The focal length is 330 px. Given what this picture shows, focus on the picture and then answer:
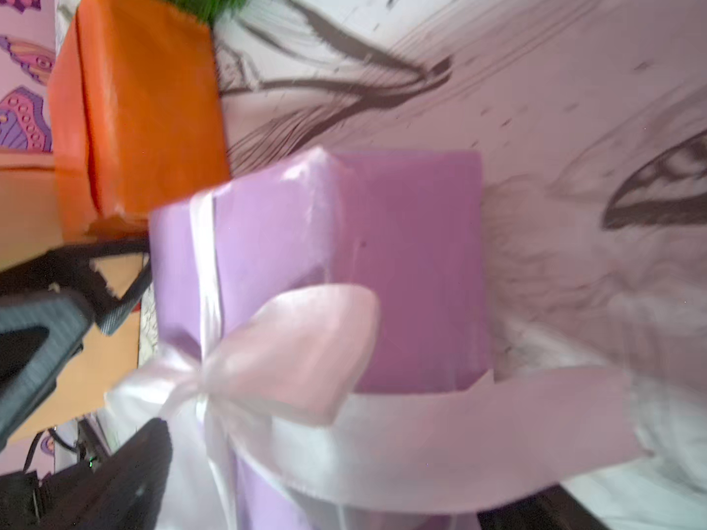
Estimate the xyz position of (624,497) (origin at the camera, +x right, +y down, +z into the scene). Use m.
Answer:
(0.089, 0.072, 0.127)

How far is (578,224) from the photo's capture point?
0.12 m

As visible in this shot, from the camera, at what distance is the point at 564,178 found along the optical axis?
0.412 feet

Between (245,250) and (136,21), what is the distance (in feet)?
0.60

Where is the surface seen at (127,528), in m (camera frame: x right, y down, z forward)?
(-0.055, 0.060, 0.077)

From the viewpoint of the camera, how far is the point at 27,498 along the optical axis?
386 mm

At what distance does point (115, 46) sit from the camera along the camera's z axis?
0.17 meters

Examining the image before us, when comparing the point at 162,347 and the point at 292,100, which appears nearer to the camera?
the point at 162,347

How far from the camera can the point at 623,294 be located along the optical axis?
12.1 cm

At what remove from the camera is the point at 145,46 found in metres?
0.18

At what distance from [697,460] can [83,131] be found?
308 mm

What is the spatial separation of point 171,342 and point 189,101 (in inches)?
5.92

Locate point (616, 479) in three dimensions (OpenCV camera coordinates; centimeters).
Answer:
(8.7, 6.7, 12.7)

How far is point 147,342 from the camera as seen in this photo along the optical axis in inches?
13.44

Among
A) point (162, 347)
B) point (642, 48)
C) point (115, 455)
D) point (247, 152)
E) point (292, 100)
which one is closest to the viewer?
point (115, 455)

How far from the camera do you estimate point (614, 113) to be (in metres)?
0.12

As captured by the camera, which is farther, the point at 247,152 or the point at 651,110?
the point at 247,152

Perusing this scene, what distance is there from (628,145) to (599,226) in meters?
0.03

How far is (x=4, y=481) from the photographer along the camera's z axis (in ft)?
1.23

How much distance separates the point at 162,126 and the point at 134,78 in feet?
0.09

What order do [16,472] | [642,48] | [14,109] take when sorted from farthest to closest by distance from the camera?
[14,109], [16,472], [642,48]

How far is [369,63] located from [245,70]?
0.10m

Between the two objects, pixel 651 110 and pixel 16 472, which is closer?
pixel 651 110
